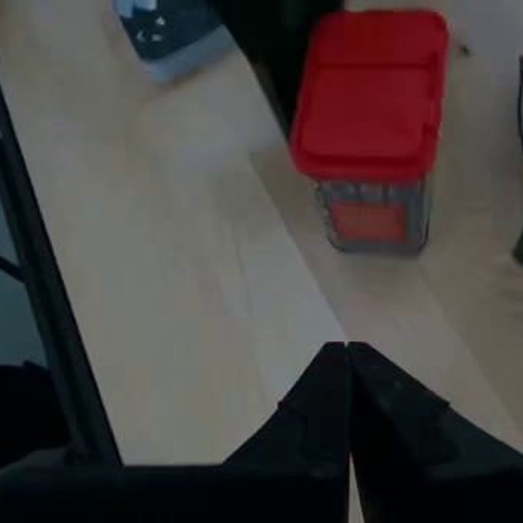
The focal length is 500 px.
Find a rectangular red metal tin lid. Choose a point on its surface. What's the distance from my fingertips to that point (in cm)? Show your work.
Where the fingertips would meet: at (345, 361), depth: about 10.9 cm
Rectangular red metal tin lid: at (368, 113), depth: about 16.5 cm
Forward = object depth - fingertip depth = 16.5 - 10.9 = 5.6 cm
Right of the fingertips: about 1.3 cm
Down from the fingertips: about -7.3 cm
Distance = sqrt(forward^2 + right^2 + down^2) = sqrt(5.6^2 + 1.3^2 + (-7.3)^2) = 9.3 cm
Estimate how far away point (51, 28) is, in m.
0.328
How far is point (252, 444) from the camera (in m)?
0.063
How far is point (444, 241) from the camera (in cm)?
22.9
